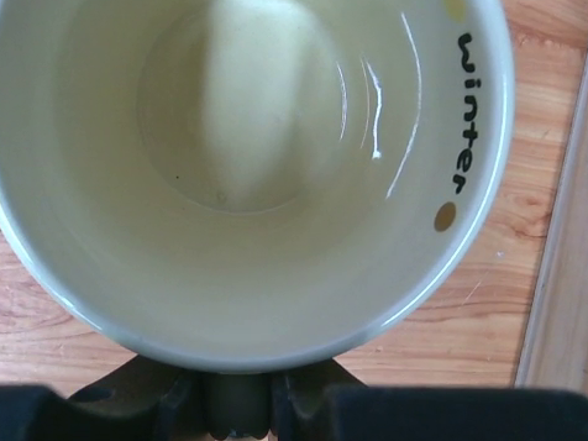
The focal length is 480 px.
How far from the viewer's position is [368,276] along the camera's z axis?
0.092m

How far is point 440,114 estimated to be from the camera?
0.302 ft

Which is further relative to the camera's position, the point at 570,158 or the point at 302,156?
the point at 570,158

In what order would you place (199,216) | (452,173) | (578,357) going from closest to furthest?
(452,173)
(199,216)
(578,357)

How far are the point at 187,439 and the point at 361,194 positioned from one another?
0.232ft

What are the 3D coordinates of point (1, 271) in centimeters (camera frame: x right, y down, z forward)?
(-11.7, 2.0, 18.4)

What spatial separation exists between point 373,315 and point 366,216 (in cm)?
3.3

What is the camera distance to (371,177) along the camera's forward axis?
0.120 metres

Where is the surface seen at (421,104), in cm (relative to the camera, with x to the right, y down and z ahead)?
(2.6, -2.3, 9.9)

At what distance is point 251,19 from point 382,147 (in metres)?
0.059

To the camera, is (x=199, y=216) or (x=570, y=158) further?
(x=570, y=158)

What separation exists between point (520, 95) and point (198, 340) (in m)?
0.200

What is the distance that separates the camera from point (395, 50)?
10.6cm

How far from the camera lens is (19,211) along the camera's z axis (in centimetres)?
7.2

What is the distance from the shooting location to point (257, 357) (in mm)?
81

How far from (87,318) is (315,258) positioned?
5.3cm

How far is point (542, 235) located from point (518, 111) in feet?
0.197

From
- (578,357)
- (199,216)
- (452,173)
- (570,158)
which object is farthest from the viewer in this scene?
(570,158)

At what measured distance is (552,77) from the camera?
227mm

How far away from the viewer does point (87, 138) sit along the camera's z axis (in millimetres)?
103

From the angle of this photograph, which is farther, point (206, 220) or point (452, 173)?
point (206, 220)

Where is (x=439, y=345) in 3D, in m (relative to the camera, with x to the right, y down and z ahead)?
(0.069, 0.060, 0.230)

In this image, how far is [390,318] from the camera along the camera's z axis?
0.262 feet
